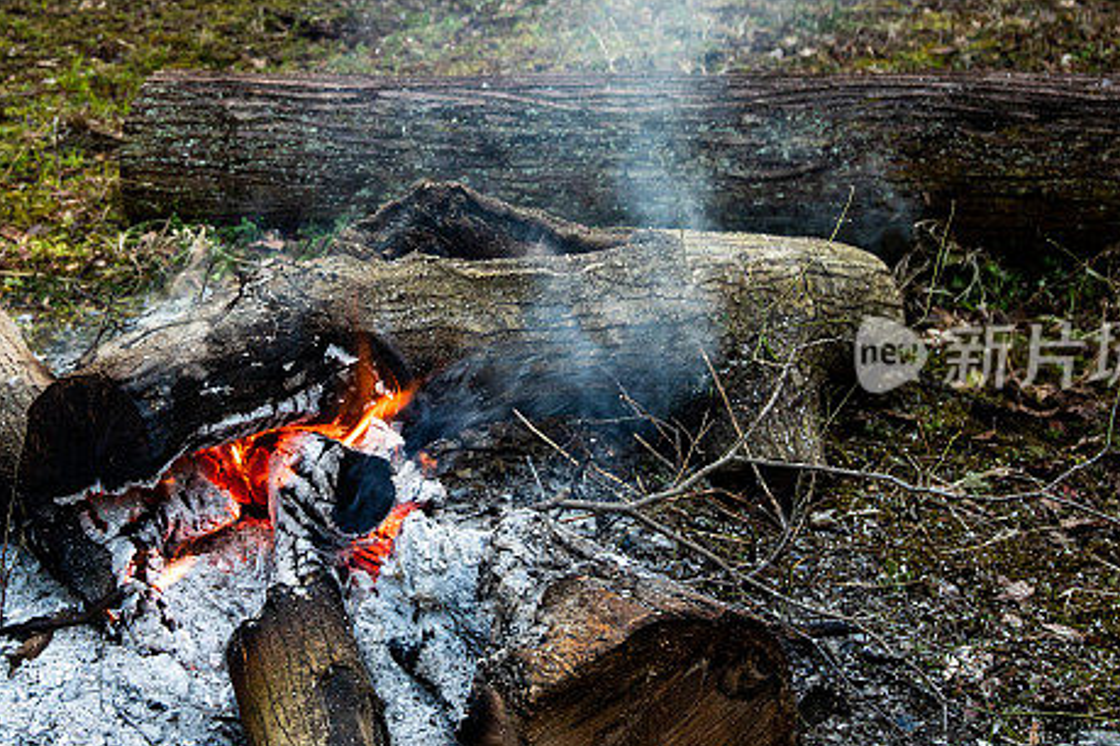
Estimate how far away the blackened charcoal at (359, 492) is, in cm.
298.2
